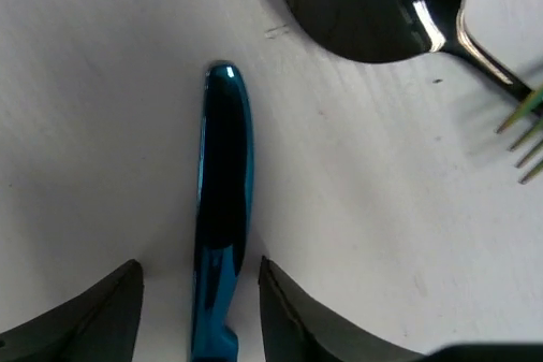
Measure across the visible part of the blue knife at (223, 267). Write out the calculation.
Physical span ≈ 1.6 cm
Edges: (195, 266), (240, 269)
Span in pixels = √((240 - 195)² + (269 - 266)²) = 45 px
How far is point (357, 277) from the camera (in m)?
0.152
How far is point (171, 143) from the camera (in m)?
0.126
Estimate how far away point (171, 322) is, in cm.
16.4
